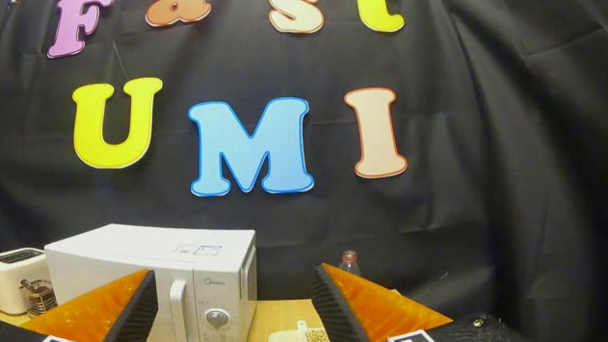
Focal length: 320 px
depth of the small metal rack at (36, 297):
44.3 centimeters
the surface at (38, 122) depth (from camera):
73.8 centimeters
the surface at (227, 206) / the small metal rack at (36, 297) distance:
57.8 centimeters
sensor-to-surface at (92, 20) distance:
78.5 centimeters
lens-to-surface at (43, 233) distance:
72.7 centimeters
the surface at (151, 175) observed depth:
80.4 centimeters
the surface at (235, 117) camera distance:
85.3 centimeters
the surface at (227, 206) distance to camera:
83.2 centimeters
